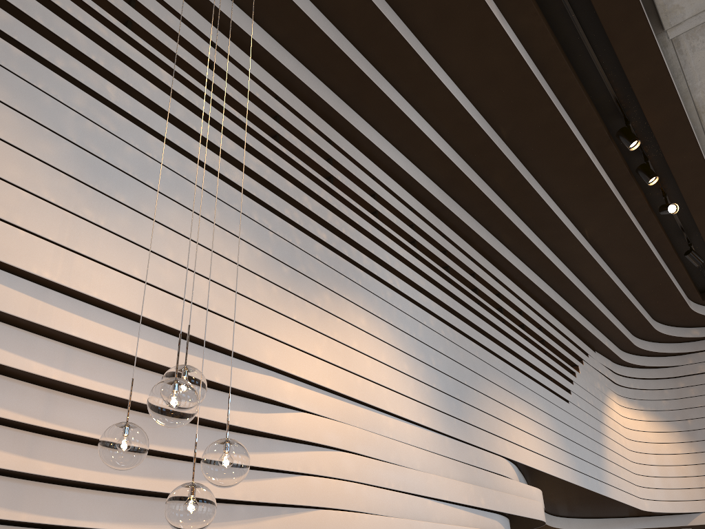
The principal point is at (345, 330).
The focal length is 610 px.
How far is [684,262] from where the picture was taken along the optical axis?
8.76m

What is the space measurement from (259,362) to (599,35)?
425 cm

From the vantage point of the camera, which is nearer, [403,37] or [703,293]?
[403,37]

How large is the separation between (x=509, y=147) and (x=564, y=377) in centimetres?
328

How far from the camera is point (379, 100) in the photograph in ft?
16.3

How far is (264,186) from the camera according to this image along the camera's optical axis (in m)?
3.97

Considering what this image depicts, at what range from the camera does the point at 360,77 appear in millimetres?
4759

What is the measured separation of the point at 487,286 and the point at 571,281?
1678 millimetres

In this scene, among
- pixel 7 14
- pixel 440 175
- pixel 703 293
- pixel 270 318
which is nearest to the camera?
pixel 7 14

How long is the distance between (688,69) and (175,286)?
5.33 meters

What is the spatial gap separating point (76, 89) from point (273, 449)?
2.09 m

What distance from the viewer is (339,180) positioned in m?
4.76

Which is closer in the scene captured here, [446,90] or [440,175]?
[446,90]

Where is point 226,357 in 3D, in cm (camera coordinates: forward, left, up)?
(324, 64, -14)

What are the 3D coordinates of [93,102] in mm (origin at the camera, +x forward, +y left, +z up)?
(2960, 1230, 1107)

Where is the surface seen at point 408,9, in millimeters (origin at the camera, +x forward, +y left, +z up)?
(4629, -482, 2446)

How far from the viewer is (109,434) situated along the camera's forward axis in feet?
6.80

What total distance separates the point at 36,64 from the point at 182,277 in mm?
1149

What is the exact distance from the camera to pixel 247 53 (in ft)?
14.2

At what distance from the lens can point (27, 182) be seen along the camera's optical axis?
2556 millimetres

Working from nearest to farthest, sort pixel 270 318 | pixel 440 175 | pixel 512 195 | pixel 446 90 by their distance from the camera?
pixel 270 318 → pixel 446 90 → pixel 440 175 → pixel 512 195

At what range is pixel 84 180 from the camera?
2788 mm

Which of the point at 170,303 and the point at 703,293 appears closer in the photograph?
the point at 170,303
